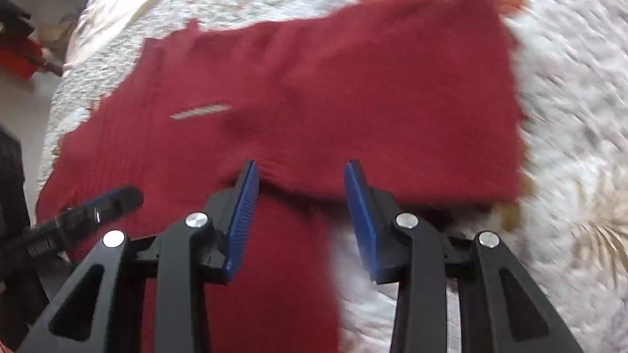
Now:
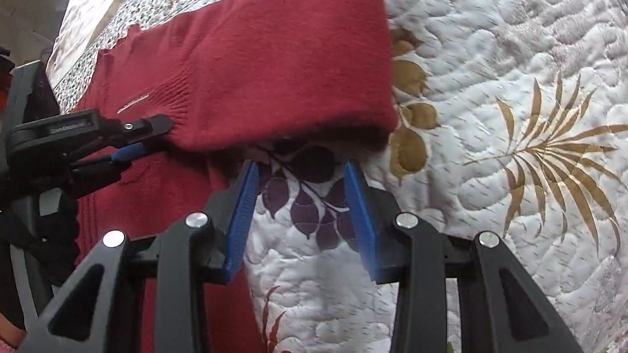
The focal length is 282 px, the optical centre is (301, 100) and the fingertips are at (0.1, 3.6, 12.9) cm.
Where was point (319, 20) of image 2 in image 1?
[461, 87]
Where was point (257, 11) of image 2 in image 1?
[382, 56]
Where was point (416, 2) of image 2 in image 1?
[527, 80]
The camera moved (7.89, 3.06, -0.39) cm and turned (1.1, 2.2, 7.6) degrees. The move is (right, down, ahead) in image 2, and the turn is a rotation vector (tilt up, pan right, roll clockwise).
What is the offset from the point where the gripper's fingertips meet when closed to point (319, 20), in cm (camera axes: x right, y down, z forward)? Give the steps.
Match in image 1: (461, 87)
Lens distortion: too large to triangulate
Depth by eye ≈ 14.9 cm
Right of the camera ≈ 1.0 cm
Down from the camera ≈ -4.4 cm
Offset = (right, down, depth) - fingertips = (1.0, -4.4, 14.9) - (0.1, 3.6, 12.9) = (0.9, -8.0, 2.0) cm
Between the fingers? no
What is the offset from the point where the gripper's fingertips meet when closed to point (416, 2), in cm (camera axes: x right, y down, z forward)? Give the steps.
Match in image 1: (527, 80)
Lens distortion: too large to triangulate
Depth by eye ≈ 16.3 cm
Right of the camera ≈ 7.4 cm
Down from the camera ≈ -6.3 cm
Offset = (right, down, depth) - fingertips = (7.4, -6.3, 16.3) - (0.1, 3.6, 12.9) = (7.3, -9.9, 3.4) cm
Between the fingers? no
